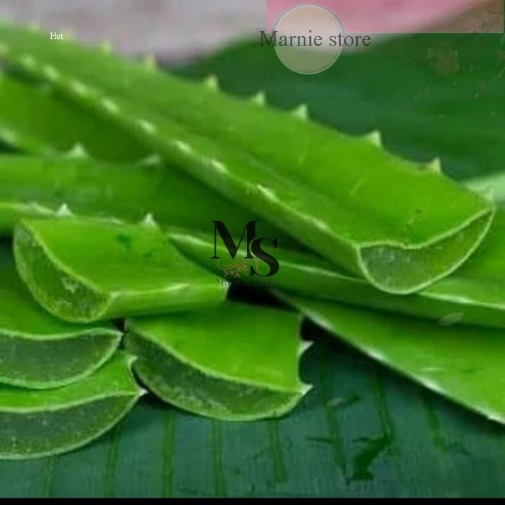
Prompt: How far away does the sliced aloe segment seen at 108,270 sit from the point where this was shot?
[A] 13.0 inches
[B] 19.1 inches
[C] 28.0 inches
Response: [B] 19.1 inches

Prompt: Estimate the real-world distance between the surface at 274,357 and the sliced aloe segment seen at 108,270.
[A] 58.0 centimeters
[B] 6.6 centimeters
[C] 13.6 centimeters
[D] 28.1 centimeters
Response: [B] 6.6 centimeters

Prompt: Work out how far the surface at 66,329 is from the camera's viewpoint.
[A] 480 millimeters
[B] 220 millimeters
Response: [A] 480 millimeters

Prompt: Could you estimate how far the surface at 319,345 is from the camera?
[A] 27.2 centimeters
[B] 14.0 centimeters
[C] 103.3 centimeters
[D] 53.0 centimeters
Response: [D] 53.0 centimeters

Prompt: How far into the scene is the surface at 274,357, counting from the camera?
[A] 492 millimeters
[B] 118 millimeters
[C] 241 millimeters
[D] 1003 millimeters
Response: [A] 492 millimeters

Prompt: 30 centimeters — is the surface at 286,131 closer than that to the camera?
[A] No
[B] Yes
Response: [A] No

